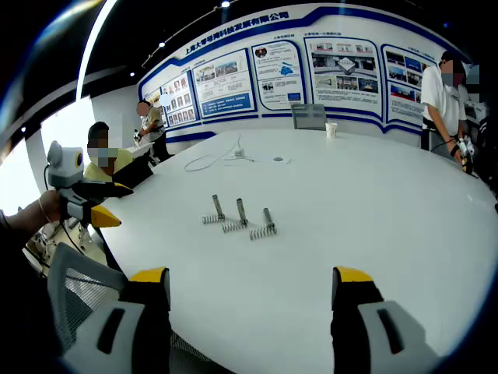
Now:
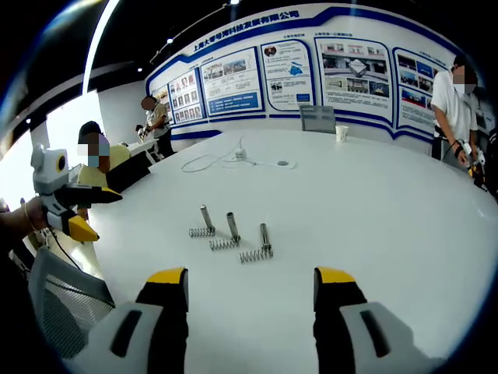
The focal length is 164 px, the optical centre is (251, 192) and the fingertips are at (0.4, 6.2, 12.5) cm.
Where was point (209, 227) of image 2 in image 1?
[220, 214]
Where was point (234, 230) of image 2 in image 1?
[243, 214]
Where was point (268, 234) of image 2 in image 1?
[270, 217]
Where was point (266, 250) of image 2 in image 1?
[271, 228]
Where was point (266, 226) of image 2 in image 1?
[268, 210]
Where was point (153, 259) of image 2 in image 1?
[168, 247]
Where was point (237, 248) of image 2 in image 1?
[246, 228]
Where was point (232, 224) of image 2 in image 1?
[241, 209]
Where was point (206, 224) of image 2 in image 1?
[217, 212]
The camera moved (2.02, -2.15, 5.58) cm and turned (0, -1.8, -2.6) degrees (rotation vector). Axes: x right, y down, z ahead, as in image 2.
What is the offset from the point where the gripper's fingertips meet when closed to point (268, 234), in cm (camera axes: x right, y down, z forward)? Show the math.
Same point in image 1: (270, 217)
Lens distortion: too large to triangulate
Estimated depth ≈ 28.3 cm
Right of the camera ≈ 2.9 cm
Down from the camera ≈ 7.5 cm
Offset = (right, down, depth) − fingertips = (2.9, 7.5, 28.3) − (0.4, 6.2, 12.5) = (2.5, 1.3, 15.8) cm
Between the fingers? no
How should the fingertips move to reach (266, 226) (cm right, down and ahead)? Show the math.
Same point in image 1: (268, 210)
Lens distortion: small
Corrected for the turn = (268, 210) rotated by (0, 1.8, 2.6) degrees = (272, 211)
Shift in y = 211 − 226 = -15 px
Pixels from centre = 211 − 192 = 19 px
Depth = (focal length × move down − pixels from centre × move ahead) ÷ shift = (164 × (-2.15) − 19 × 5.58) ÷ (-15) = (-352.6 − 106.02) ÷ (-15) = -458.62 ÷ (-15) = 30.6 cm
Right of the camera ≈ 2.7 cm
Down from the camera ≈ 6.5 cm
Offset = (right, down, depth) − fingertips = (2.7, 6.5, 30.6) − (0.4, 6.2, 12.5) = (2.3, 0.3, 18.1) cm
Between the fingers? no
